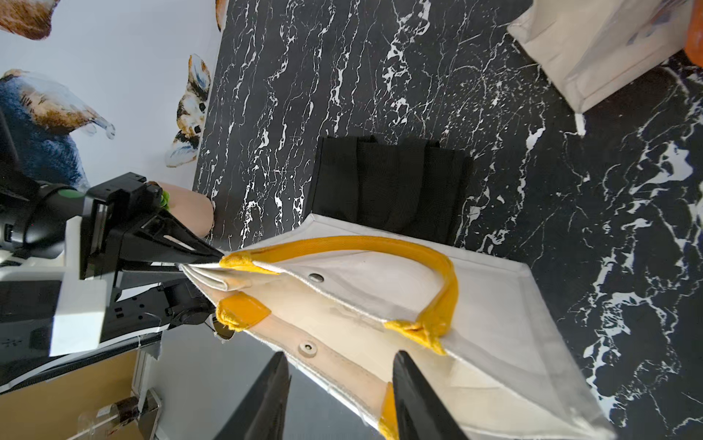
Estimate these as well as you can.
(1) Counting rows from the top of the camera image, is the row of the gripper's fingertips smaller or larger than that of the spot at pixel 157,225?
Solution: larger
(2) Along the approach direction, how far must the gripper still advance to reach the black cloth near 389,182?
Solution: around 12.3 inches
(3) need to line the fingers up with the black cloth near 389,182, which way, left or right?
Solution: right
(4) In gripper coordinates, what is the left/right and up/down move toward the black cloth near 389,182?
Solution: right 2.8 inches / down 1.3 inches
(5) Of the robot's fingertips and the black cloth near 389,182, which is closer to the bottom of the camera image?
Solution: the robot's fingertips
